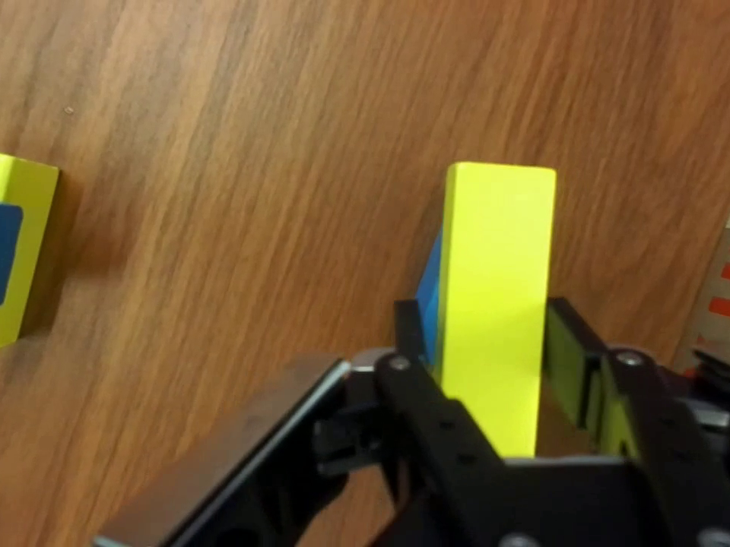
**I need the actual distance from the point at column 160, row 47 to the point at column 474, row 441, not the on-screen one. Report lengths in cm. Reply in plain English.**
A straight line from the point at column 160, row 47 to the point at column 474, row 441 would be 16.0 cm long.

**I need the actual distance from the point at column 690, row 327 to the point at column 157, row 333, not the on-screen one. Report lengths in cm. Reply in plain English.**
A straight line from the point at column 690, row 327 to the point at column 157, row 333 would be 20.0 cm long.

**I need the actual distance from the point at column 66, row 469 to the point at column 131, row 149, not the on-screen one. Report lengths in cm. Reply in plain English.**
A straight line from the point at column 66, row 469 to the point at column 131, row 149 would be 11.1 cm long.

